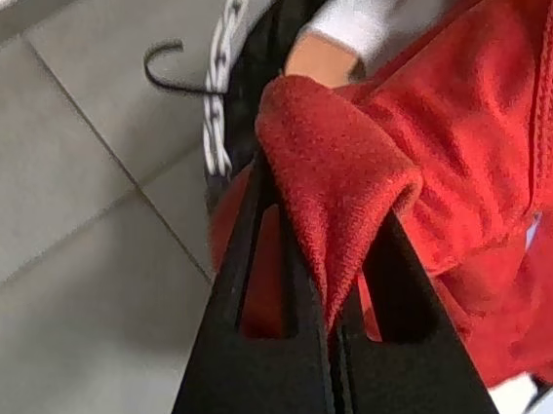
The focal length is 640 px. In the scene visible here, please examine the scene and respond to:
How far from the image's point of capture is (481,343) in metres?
0.39

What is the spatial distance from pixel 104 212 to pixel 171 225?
7.9cm

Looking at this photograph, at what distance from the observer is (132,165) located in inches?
29.92

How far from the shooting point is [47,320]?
2.310 feet

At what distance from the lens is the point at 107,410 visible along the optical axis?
0.70 m

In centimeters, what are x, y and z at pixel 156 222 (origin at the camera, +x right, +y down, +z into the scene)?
(-14.3, 1.7, 75.1)

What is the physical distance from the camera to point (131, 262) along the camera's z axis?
736mm

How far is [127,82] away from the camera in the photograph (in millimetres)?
780

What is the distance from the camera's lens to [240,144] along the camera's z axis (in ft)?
1.60

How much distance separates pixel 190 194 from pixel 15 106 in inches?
9.33

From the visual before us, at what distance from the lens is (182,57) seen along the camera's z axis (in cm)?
79.8

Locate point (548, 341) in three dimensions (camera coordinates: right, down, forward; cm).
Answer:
(18.0, 8.9, 43.1)

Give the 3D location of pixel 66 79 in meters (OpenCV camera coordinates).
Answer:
(-0.259, -0.159, 0.766)

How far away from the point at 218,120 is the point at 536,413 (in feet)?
1.13

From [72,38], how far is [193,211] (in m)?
0.27

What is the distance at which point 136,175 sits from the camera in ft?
2.49
